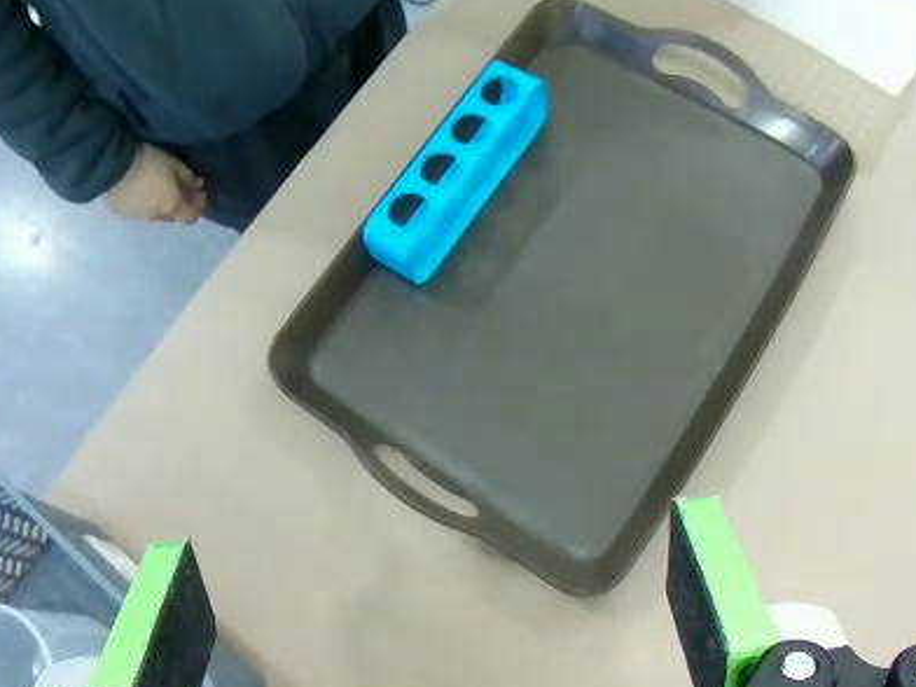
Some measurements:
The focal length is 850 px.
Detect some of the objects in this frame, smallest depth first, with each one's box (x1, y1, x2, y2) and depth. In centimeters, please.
- dark brown serving tray: [269, 0, 853, 594], 56.5 cm
- blue block with holes: [362, 61, 549, 285], 59.5 cm

